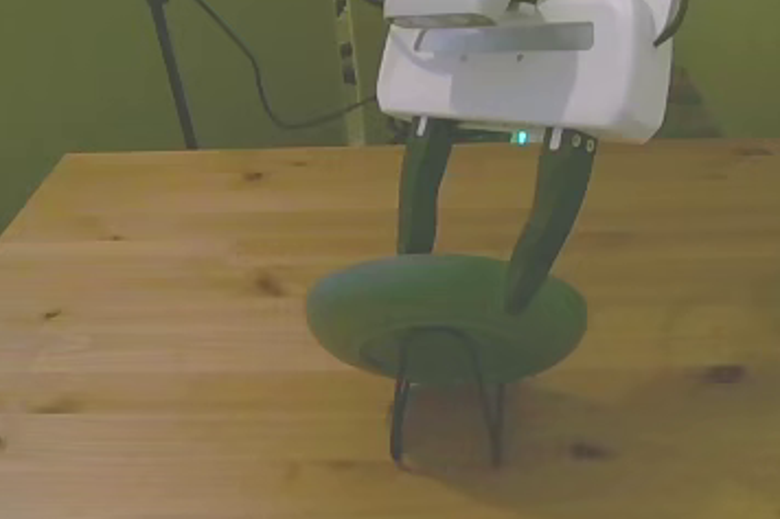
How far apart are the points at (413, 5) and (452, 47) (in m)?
0.047
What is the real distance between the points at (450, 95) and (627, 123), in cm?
11.9
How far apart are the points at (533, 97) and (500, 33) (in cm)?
5.3
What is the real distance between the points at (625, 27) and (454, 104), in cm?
11.8
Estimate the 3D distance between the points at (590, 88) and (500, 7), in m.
0.088
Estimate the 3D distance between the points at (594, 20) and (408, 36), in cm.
14.3
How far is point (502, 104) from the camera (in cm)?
46.4
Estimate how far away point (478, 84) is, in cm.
47.9
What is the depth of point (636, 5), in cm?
41.2
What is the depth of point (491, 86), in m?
0.472
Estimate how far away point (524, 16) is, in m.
0.468
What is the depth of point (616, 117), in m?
0.412
